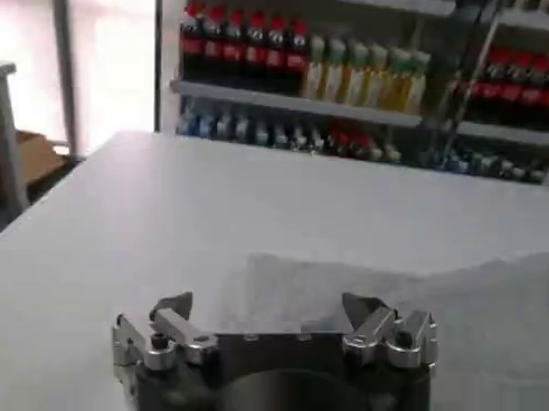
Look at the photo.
At what distance from the camera does the spot at pixel (470, 347) appear in cm? Round it. Leave out the unit.
Answer: 28
depth from camera for the spot at pixel (265, 260)
I need it in cm. Round it. Leave out the unit.
Answer: 34
The spot at pixel (221, 118) is how far from the camera in cm? Round it. Leave out the unit.
Answer: 144
If I'm looking through this camera, how far away is the spot at pixel (548, 242) in cm? Round it. Leave out the unit.
Answer: 47
Please compare the spot at pixel (208, 252) and the spot at pixel (400, 154) and say which is nearer to the camera.
Answer: spot at pixel (208, 252)
What's the range from the camera to the spot at pixel (325, 287) in cm? Round it. Leave out the unit.
Answer: 32
